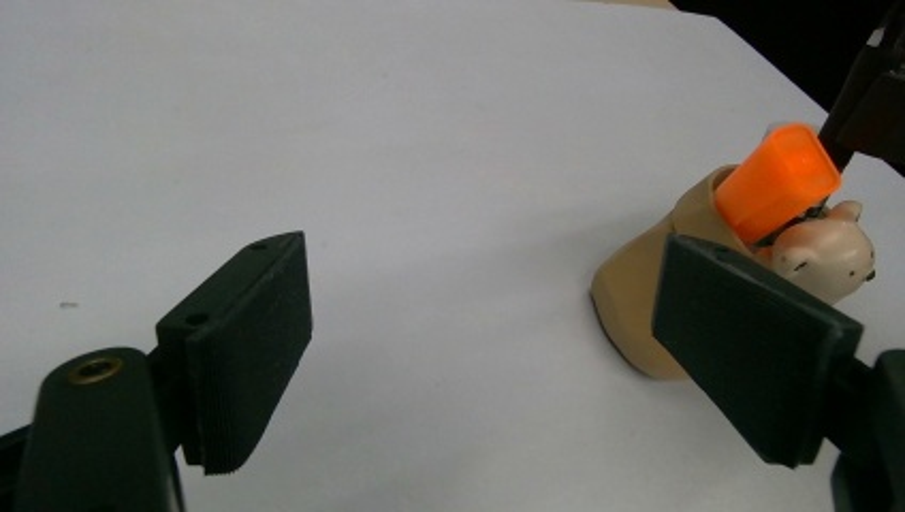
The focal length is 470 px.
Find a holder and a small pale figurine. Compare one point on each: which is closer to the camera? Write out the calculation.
Holder: at (641, 306), depth ≈ 20.0 cm
Small pale figurine: at (829, 248), depth ≈ 14.3 cm
Comparison: 14.3 < 20.0
Closer to the camera: small pale figurine
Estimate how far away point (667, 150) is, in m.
0.34
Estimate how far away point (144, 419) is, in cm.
5.7
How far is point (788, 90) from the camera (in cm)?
49.5
